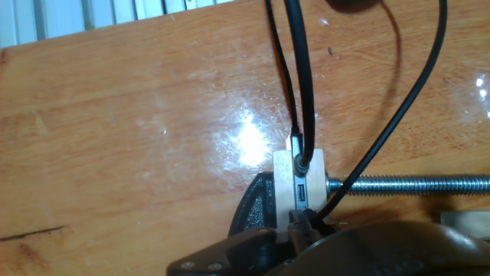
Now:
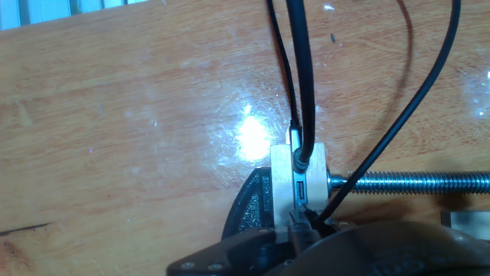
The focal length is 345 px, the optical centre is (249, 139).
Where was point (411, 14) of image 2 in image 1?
[402, 29]
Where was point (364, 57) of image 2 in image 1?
[358, 69]
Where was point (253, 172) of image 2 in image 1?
[257, 176]
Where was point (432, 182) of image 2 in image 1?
[423, 185]
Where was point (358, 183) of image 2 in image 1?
[354, 186]
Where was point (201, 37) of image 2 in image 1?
[207, 50]
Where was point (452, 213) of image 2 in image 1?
[442, 213]
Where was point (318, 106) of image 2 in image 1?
[317, 114]
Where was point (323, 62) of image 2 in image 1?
[321, 73]
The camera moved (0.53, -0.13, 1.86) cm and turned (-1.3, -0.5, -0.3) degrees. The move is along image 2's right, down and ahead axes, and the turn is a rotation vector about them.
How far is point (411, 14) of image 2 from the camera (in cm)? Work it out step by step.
Same point in image 1: (402, 29)
Lens distortion: small
With the camera's turn undone = (402, 29) rotated by (1.3, 0.5, 0.3) degrees = (407, 21)
Disparity in y = 21 - 14 = 7 px, too small to triangulate
Depth ≈ 27.5 cm
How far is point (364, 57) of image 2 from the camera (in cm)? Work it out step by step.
Same point in image 1: (358, 69)
Lens distortion: small
With the camera's turn undone = (358, 69) rotated by (1.3, 0.5, 0.3) degrees = (362, 61)
Disparity in y = 61 - 57 = 4 px, too small to triangulate
Depth ≈ 27.3 cm
